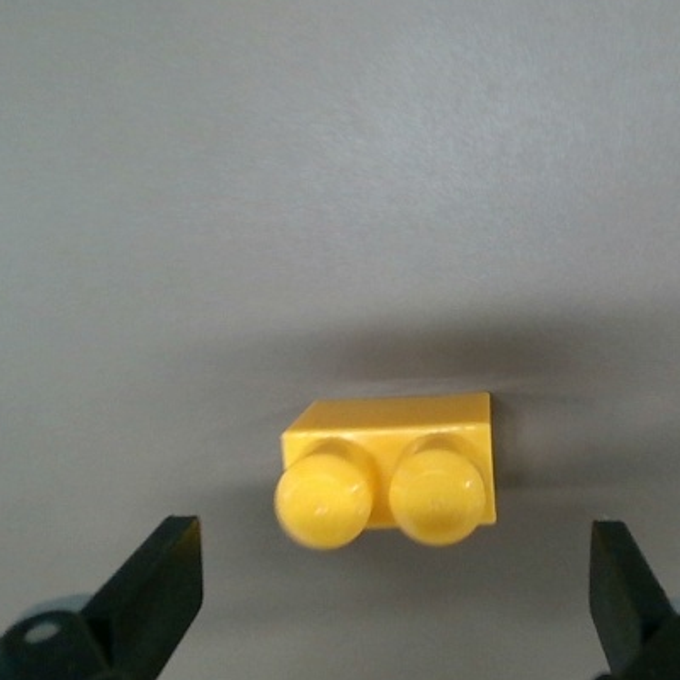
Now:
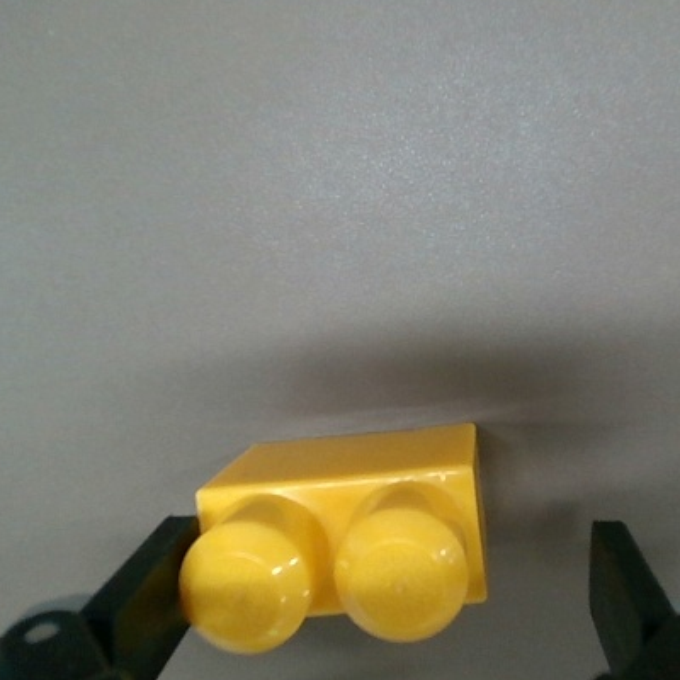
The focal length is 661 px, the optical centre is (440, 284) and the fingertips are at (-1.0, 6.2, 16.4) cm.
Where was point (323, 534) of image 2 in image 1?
[379, 468]
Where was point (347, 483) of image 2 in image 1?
[396, 432]
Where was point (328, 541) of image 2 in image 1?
[383, 473]
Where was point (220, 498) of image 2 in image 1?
[300, 439]
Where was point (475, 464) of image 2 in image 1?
[491, 422]
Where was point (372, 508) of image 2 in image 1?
[415, 450]
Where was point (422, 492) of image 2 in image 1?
[452, 440]
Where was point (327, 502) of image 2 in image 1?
[381, 445]
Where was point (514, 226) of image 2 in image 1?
[536, 237]
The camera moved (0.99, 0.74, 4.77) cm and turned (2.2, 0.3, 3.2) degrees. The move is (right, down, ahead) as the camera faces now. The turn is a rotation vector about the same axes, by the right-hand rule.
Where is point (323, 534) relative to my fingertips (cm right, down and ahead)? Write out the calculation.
Same point in image 1: (379, 468)
Lens distortion: small
With the camera's turn undone = (379, 468) rotated by (-2.2, -0.3, -3.2) degrees = (386, 499)
Parallax in x = 386 - 323 = 63 px
Pixels from centre = 386 - 440 = -54 px
Depth = (focal length * move right - pixels from centre * move ahead) / parallax = (661 * 0.99 - (-54) * 4.77) / 63 = (654.39 - (-257.58)) / 63 = 911.97 / 63 = 14.5 cm
Right of the camera = (x - centre x) * depth / focal length = (323 - 440) * 14.5 / 661 = -2.6 cm
Down from the camera = (y - centre y) * depth / focal length = (534 - 284) * 14.5 / 661 = 5.5 cm
From the fingertips = (right, down, depth) - fingertips = (-2.6, 5.5, 14.5) - (-1.0, 6.2, 16.4) = (-1.6, -0.7, -1.9) cm
Between the fingers? yes
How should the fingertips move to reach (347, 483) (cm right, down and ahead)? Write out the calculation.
Same point in image 1: (396, 432)
Lens distortion: small
With the camera's turn undone = (396, 432) rotated by (-2.2, -0.3, -3.2) degrees = (401, 461)
Parallax in x = 401 - 347 = 54 px
Pixels from centre = 401 - 440 = -39 px
Depth = (focal length * move right - pixels from centre * move ahead) / parallax = (661 * 0.99 - (-39) * 4.77) / 54 = (654.39 - (-186.03)) / 54 = 840.42 / 54 = 15.6 cm
Right of the camera = (x - centre x) * depth / focal length = (347 - 440) * 15.6 / 661 = -2.2 cm
Down from the camera = (y - centre y) * depth / focal length = (483 - 284) * 15.6 / 661 = 4.7 cm
From the fingertips = (right, down, depth) - fingertips = (-2.2, 4.7, 15.6) - (-1.0, 6.2, 16.4) = (-1.2, -1.5, -0.8) cm
Between the fingers? maybe
